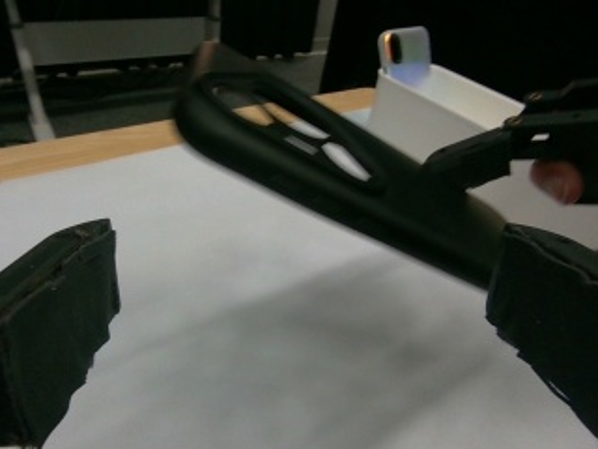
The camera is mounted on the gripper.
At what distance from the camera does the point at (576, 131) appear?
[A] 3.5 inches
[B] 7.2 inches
[B] 7.2 inches
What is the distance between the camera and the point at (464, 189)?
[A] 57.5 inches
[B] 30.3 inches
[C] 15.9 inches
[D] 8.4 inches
[D] 8.4 inches
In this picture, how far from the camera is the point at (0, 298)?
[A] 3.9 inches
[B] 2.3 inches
[B] 2.3 inches
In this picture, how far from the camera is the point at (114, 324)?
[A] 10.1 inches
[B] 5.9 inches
[A] 10.1 inches
